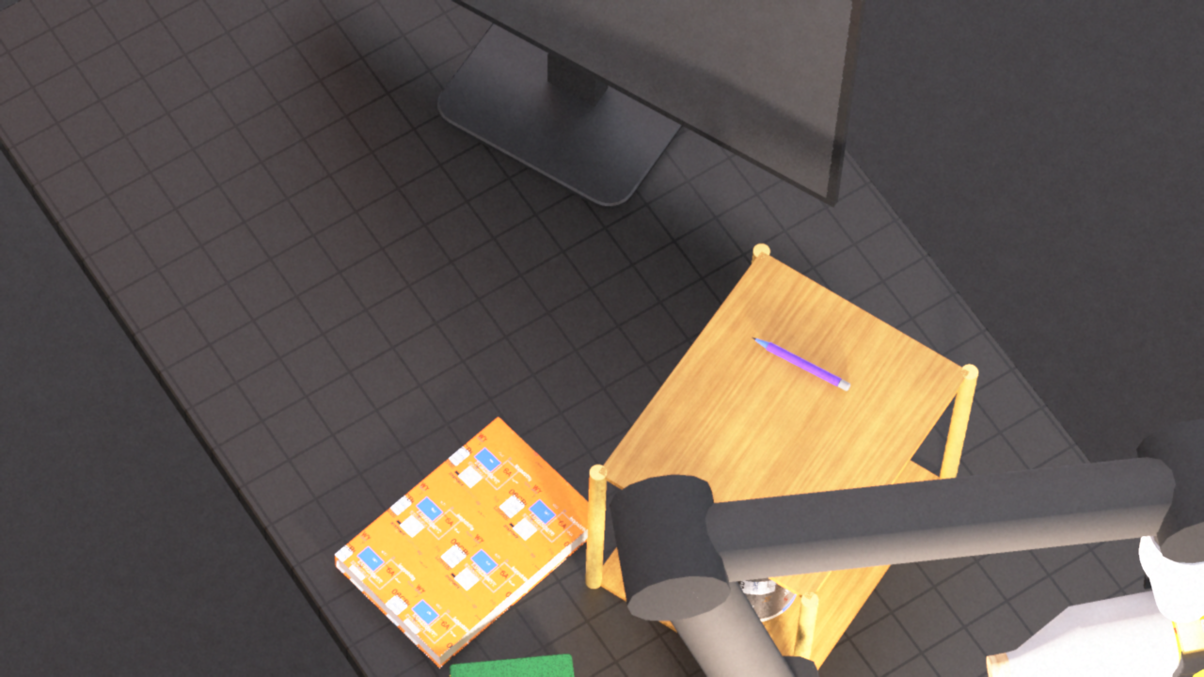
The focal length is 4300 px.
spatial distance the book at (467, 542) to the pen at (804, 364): 1.2 feet.
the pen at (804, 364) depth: 12.6 feet.
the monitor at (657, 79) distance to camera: 13.5 feet.
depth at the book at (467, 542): 13.1 feet.
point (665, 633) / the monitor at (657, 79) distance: 1.7 feet.
